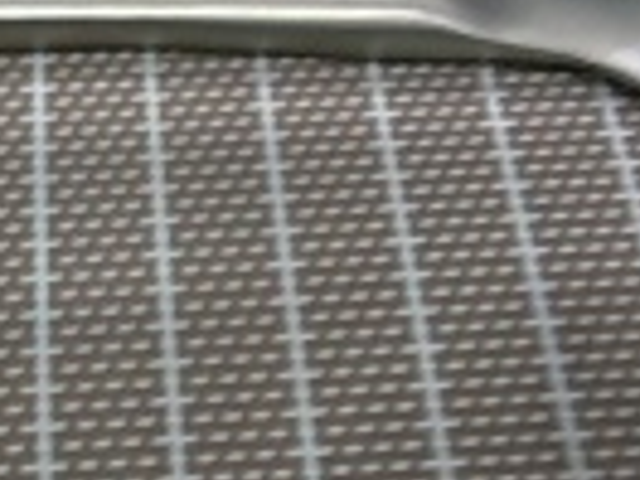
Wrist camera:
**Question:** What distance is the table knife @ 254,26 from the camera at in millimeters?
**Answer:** The camera is 120 millimetres from the table knife @ 254,26.

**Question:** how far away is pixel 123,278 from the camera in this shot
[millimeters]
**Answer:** It's about 109 millimetres away.

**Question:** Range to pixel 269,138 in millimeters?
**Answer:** Close to 119 millimetres.

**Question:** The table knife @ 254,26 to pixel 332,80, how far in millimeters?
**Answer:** They're about 11 millimetres apart.

